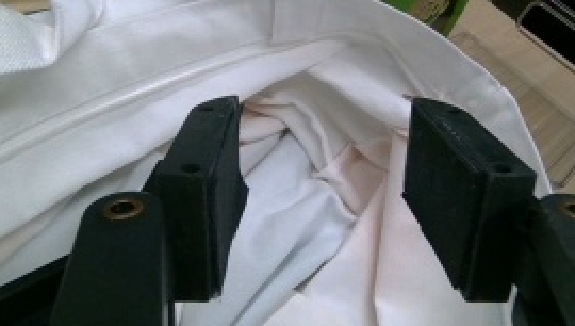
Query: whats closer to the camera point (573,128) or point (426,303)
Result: Comparing how far point (573,128) and point (426,303) are from the camera, the nearer is point (426,303).
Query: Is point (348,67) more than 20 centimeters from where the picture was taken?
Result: Yes.
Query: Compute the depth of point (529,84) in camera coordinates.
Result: Point (529,84) appears at a camera distance of 45.5 centimeters.
